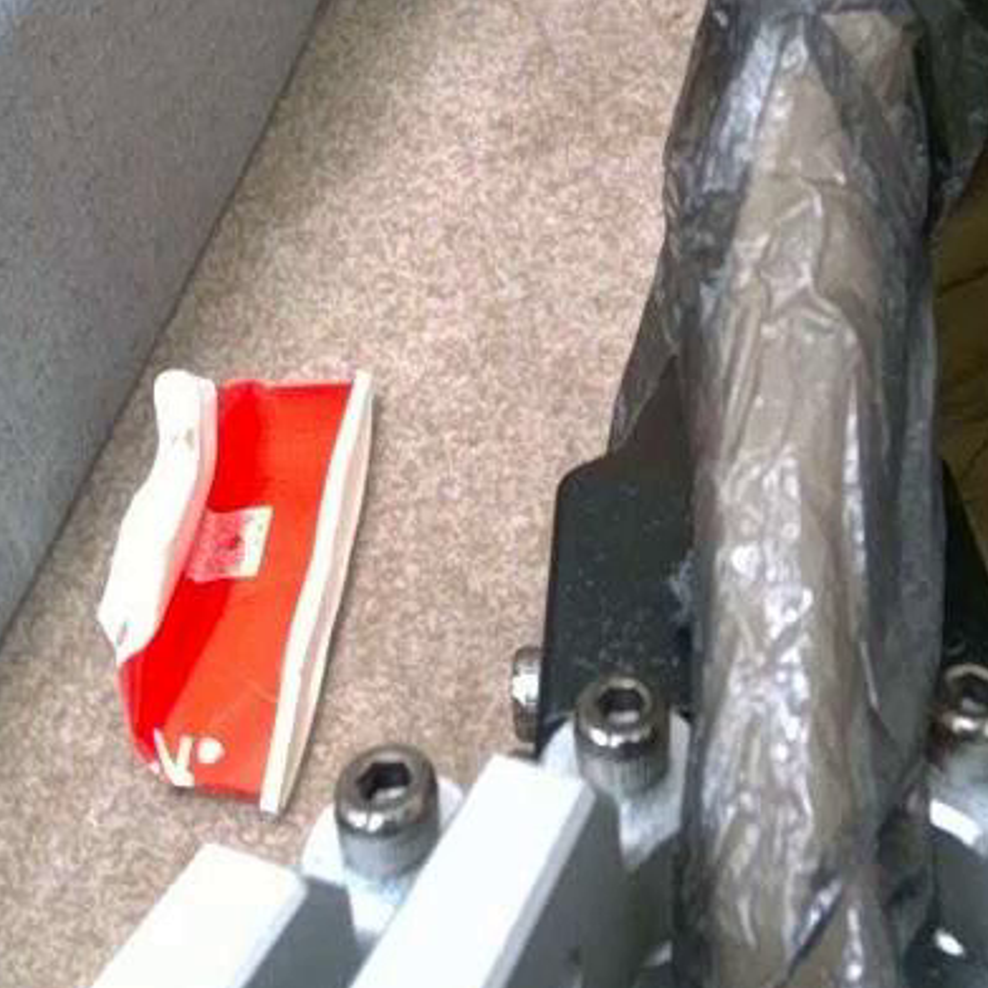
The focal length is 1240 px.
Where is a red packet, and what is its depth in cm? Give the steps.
Pixel: (238, 524)
Opposite edges: (118, 547), (339, 599)
Size in pixels = √((339 - 118)² + (599 - 547)²) = 227 px
Real size ≈ 9.9 cm
Depth = focal length · real size / size in pixels = 1240 · 9.9 / 227 = 54.1 cm
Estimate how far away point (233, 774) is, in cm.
49.5
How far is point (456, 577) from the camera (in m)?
0.545
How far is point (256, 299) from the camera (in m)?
0.644
